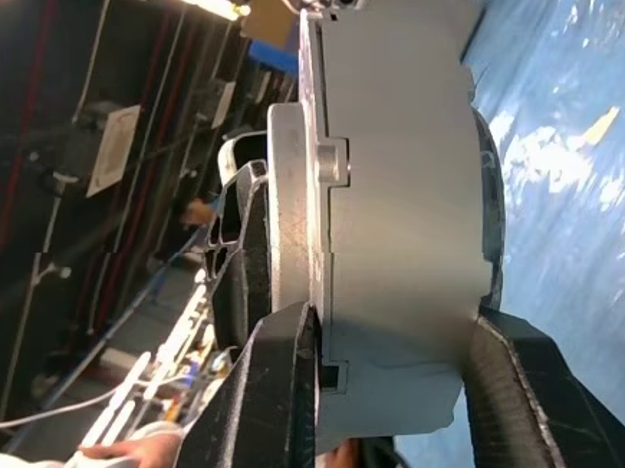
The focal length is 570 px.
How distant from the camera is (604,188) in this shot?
0.289 m

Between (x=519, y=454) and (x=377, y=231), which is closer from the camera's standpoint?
(x=519, y=454)

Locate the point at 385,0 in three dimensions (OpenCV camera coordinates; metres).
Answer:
(0.099, -0.313, 0.784)

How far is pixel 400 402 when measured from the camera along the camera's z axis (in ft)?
0.319

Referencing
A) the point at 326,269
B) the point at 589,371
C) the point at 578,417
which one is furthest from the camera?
the point at 589,371

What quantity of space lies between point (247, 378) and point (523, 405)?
3.4cm

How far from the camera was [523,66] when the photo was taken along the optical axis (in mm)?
499

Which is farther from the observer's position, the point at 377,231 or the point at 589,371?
the point at 589,371

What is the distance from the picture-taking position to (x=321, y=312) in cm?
8.8

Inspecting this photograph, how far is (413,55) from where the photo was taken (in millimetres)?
103

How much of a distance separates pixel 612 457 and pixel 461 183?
0.045 meters

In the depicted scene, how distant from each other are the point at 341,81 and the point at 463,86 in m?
0.021

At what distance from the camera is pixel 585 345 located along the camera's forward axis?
0.811 feet

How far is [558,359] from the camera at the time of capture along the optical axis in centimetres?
7.3

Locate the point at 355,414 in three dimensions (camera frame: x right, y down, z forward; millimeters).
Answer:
(8, 32, 99)

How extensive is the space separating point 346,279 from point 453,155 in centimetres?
2.6

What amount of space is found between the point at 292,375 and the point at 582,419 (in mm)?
35

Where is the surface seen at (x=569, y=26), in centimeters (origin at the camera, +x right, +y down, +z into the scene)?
(19.2, -15.5, 43.0)

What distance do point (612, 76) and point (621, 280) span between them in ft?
0.476

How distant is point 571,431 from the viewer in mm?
62

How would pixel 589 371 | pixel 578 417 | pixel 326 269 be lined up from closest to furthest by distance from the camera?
pixel 578 417, pixel 326 269, pixel 589 371

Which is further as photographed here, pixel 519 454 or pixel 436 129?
pixel 436 129

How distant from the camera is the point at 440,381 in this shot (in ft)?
0.310
